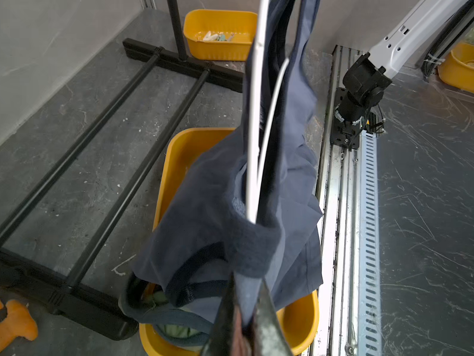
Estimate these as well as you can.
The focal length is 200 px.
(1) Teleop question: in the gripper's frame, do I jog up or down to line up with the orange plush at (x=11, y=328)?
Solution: Down
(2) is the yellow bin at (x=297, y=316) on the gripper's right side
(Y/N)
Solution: Y
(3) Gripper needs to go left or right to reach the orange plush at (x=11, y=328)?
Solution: Left
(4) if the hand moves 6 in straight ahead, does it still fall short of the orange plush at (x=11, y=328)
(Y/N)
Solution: N
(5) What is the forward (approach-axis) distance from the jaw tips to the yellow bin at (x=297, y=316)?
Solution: 11.6 cm
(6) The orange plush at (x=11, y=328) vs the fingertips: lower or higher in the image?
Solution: Lower
